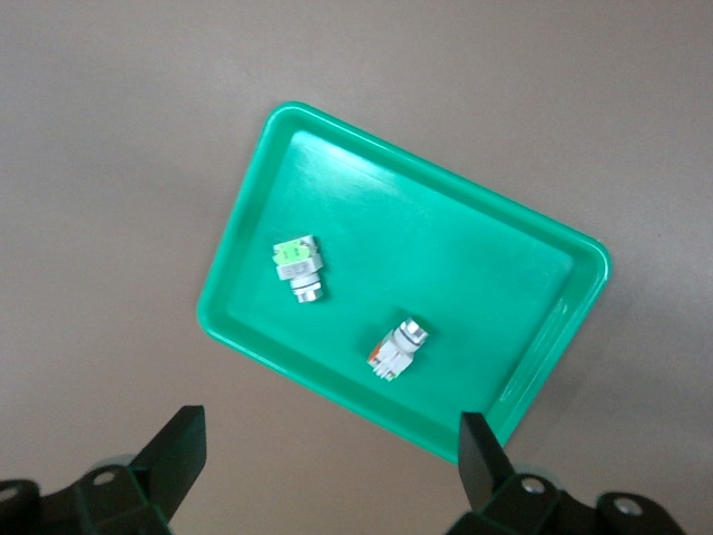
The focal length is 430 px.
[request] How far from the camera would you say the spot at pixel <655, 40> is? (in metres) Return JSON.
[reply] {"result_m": 0.354}
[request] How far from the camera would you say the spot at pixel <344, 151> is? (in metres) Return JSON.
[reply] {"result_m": 0.412}
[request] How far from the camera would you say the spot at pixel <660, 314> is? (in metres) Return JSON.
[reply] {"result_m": 0.395}
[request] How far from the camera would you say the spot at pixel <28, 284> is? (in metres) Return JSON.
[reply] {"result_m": 0.503}
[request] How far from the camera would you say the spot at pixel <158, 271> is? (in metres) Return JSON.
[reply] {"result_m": 0.472}
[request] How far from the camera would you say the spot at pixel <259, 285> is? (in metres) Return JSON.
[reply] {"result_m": 0.456}
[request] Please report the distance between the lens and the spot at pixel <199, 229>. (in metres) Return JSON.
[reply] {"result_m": 0.454}
